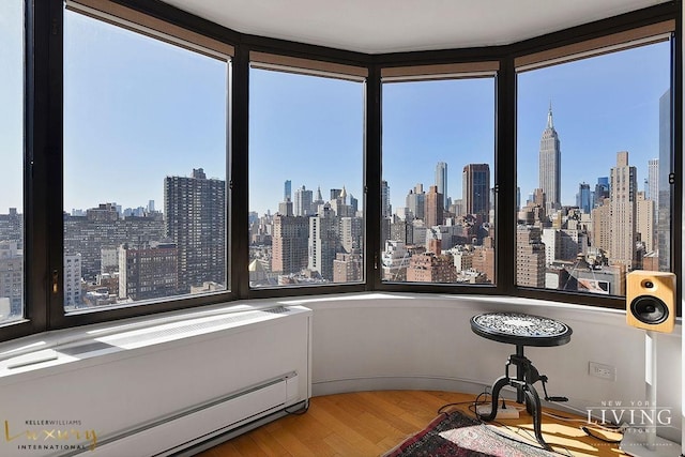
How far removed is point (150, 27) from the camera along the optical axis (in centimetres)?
213

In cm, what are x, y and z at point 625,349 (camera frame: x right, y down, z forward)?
(167, 71, 216)

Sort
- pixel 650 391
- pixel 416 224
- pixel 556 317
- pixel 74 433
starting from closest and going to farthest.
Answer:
pixel 74 433 → pixel 650 391 → pixel 556 317 → pixel 416 224

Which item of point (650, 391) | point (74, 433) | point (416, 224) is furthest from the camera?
point (416, 224)

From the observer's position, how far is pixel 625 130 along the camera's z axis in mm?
2314

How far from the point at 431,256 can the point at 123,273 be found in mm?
2086

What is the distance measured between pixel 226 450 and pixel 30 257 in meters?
1.40

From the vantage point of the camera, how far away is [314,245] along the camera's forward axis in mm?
2791

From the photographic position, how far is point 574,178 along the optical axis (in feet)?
8.13

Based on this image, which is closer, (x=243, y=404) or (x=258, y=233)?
(x=243, y=404)

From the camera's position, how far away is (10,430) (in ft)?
4.54

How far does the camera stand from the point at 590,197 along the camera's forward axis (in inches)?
95.2

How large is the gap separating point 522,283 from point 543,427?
0.93 metres

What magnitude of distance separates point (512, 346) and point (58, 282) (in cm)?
273

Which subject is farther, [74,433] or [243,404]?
[243,404]

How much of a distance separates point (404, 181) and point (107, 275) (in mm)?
2059

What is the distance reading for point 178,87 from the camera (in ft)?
7.50

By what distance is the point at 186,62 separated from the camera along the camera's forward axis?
7.65 ft

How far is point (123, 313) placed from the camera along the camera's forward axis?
2061mm

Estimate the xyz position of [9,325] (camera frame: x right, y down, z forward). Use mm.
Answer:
(-1539, 450, 1686)

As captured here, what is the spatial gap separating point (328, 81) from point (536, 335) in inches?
87.2

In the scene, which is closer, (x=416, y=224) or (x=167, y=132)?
(x=167, y=132)

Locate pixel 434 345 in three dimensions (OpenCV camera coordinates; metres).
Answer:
(0.66, 0.84, 2.63)
